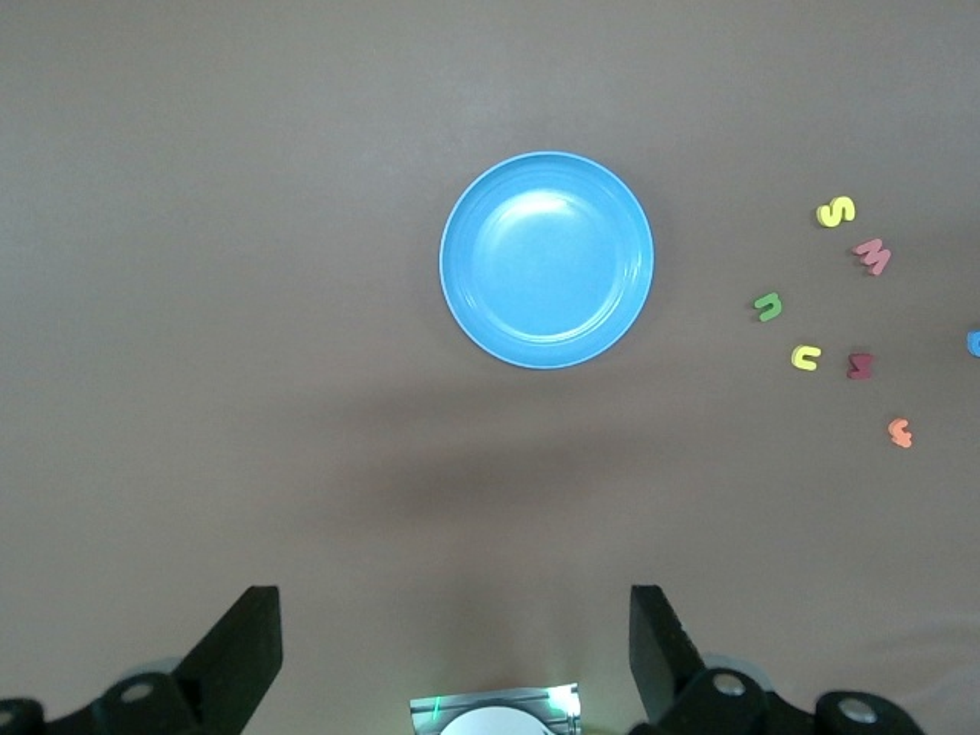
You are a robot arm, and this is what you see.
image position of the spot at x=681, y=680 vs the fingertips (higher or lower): Lower.
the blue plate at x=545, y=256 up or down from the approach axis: Up.
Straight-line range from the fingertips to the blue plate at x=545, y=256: 44 centimeters.
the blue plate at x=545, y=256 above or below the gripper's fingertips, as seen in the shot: Above.
